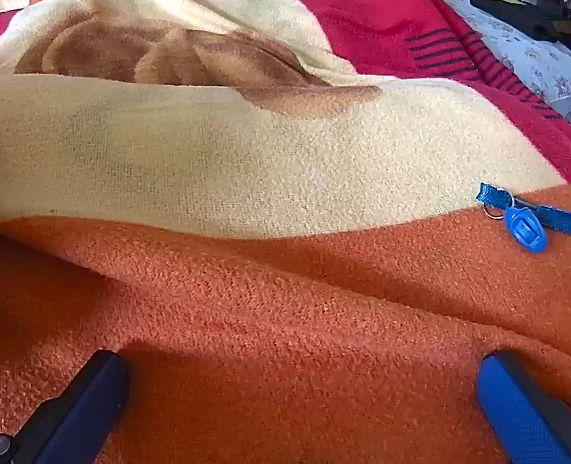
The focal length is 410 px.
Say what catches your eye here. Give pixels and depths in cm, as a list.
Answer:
- tag (526, 226): 12.0 cm
- bare blanket (294, 300): 10.0 cm

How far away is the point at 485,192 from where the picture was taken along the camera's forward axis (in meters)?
0.136

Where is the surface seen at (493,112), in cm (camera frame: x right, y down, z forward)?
(9.7, -5.6, 17.0)

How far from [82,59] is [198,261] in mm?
187

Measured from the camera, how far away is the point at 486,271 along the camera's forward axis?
0.118 metres

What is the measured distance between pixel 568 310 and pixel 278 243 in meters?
0.093

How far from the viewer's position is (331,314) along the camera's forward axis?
0.326ft

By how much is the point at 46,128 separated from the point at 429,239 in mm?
139

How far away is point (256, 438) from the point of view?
8.9 cm

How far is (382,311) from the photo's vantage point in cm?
10.0

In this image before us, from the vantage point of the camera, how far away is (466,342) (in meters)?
0.097

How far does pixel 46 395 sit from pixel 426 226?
0.408 feet

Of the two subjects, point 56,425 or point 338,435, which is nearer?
point 56,425

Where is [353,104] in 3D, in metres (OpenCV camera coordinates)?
(0.028, -0.053, 0.166)

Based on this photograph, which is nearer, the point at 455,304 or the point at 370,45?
the point at 455,304

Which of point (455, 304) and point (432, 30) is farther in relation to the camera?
point (432, 30)

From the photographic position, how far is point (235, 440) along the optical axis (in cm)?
8.9

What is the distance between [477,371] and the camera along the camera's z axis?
0.096m
